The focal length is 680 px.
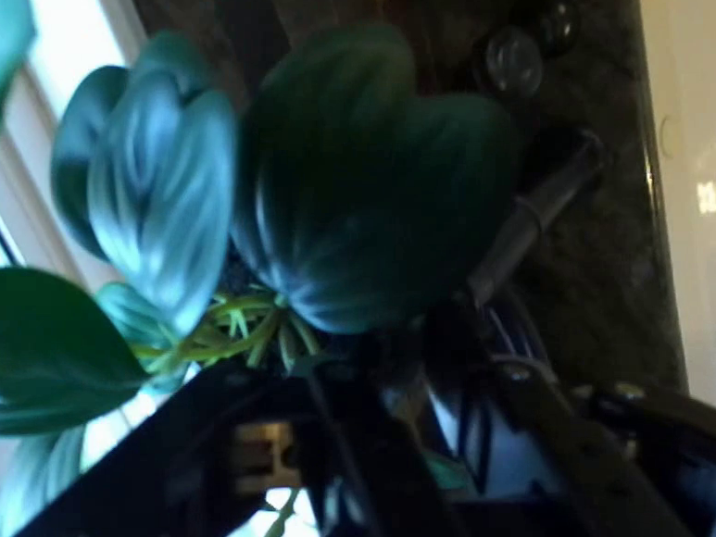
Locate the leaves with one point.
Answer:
(23, 351)

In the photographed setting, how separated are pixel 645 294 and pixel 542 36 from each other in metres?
0.211

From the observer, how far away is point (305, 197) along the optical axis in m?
0.134

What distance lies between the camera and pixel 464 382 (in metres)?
0.136

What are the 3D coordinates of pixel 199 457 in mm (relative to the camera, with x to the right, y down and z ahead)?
(-24, 28, 100)

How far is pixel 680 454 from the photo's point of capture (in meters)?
0.114

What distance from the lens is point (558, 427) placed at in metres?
0.106

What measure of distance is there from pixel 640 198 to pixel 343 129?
42.1cm

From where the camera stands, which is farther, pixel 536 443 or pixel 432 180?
pixel 432 180

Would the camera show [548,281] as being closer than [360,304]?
No

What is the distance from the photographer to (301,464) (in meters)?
0.120

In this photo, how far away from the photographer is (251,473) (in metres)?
0.116

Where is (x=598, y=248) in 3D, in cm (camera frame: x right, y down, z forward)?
(18.1, -1.5, 54.2)

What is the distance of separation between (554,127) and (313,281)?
0.409 m

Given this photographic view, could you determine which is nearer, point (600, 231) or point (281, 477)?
point (281, 477)

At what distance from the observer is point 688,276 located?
1.804ft

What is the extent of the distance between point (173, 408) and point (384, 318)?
0.158ft

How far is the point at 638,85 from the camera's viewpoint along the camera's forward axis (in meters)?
0.467
